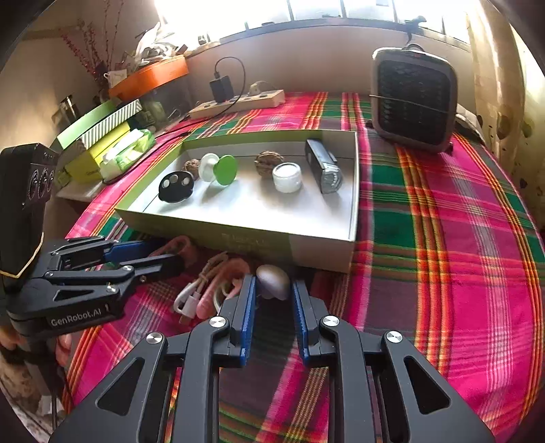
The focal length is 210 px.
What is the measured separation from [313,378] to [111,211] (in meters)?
0.346

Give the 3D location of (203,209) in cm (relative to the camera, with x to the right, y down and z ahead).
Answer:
(-6.9, -1.9, 20.6)

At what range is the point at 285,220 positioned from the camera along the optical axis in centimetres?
17.4

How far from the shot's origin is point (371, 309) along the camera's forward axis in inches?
4.45

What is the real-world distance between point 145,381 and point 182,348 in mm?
24

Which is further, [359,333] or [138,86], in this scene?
[138,86]

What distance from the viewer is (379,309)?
0.365ft

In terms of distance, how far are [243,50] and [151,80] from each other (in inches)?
10.77

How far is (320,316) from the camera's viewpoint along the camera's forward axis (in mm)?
84

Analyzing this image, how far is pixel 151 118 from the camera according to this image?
1.655 feet

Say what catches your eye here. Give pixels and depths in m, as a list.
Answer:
- grey heater (414, 99): 0.167 m
- power strip (238, 102): 0.418 m

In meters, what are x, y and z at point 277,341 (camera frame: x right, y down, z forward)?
(0.004, 0.068, 0.113)

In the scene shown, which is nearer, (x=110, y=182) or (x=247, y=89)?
(x=110, y=182)

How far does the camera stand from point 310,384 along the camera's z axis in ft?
0.300

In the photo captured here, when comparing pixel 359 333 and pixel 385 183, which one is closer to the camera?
pixel 359 333

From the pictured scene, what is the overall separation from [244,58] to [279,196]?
1.760 ft

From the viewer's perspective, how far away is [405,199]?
163mm

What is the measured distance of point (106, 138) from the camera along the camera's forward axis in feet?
1.192
